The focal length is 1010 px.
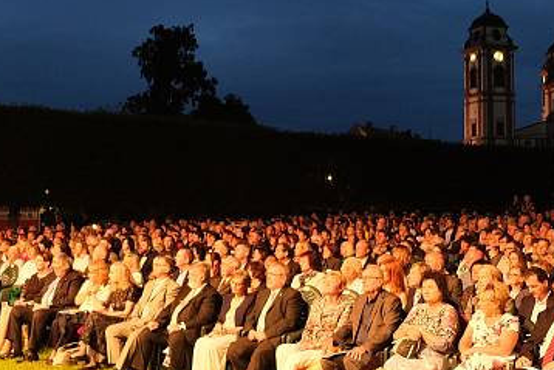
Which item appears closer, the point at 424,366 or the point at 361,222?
the point at 424,366

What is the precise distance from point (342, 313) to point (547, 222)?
1433cm

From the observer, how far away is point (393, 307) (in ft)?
28.7

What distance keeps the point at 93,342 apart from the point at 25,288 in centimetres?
189

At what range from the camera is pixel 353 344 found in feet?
29.5

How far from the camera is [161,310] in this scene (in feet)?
35.0

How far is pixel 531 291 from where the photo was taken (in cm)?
914

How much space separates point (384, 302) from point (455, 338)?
0.69 metres

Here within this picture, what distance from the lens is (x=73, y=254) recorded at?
16057 mm

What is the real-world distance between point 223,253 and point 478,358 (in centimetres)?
665

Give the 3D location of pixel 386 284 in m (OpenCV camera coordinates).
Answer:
(0.99, 0.90, 9.38)

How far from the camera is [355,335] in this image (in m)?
9.02

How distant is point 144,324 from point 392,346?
296 centimetres

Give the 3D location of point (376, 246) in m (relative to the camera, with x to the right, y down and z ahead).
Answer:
(1.38, 0.86, 14.27)

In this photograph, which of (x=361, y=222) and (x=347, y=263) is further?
(x=361, y=222)

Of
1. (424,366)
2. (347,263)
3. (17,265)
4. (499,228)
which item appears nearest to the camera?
(424,366)

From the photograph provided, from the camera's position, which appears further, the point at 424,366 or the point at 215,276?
the point at 215,276

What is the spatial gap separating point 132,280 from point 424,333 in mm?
4574

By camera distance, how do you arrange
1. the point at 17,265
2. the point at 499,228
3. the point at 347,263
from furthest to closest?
the point at 499,228, the point at 17,265, the point at 347,263

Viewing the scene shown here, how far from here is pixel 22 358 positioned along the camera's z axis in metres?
11.5

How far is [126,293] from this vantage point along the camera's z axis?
11.5 m

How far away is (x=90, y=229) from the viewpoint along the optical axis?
67.5ft

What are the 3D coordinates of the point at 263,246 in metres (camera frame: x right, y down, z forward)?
(-0.20, 0.91, 14.93)
